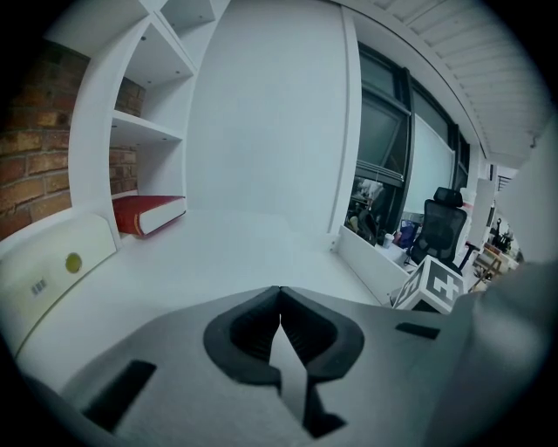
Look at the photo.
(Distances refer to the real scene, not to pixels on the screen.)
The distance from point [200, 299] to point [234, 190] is 68.6 cm.
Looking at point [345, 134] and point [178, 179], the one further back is point [345, 134].
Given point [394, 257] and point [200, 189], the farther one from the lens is point [394, 257].
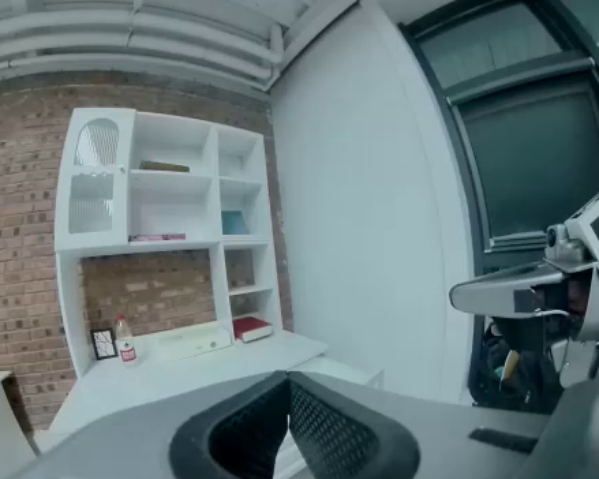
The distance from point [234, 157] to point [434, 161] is 116.0 cm.
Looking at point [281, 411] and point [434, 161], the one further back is point [434, 161].
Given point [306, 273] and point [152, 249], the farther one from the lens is point [306, 273].
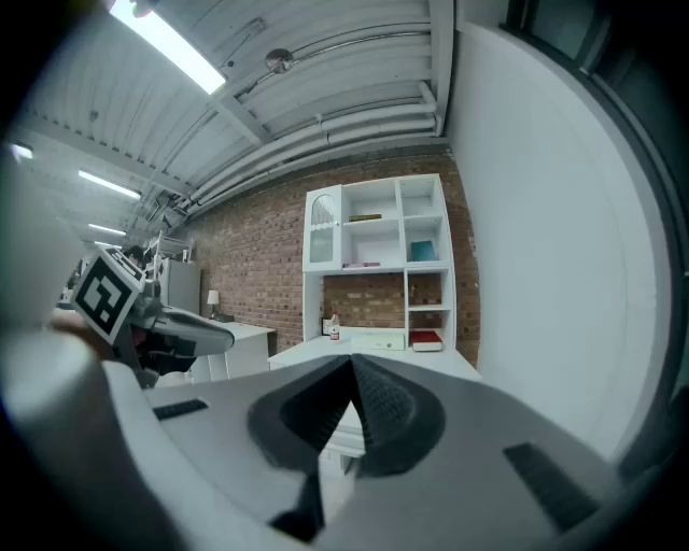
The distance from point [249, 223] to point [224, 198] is 97.1 cm.
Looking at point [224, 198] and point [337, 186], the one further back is point [224, 198].
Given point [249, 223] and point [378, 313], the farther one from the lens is point [249, 223].
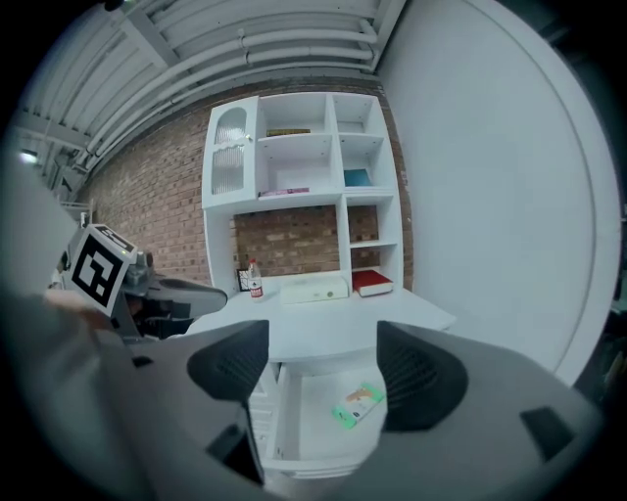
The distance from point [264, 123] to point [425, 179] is 108.6 cm.
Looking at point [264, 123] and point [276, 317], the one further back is point [264, 123].
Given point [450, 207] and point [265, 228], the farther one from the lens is point [265, 228].
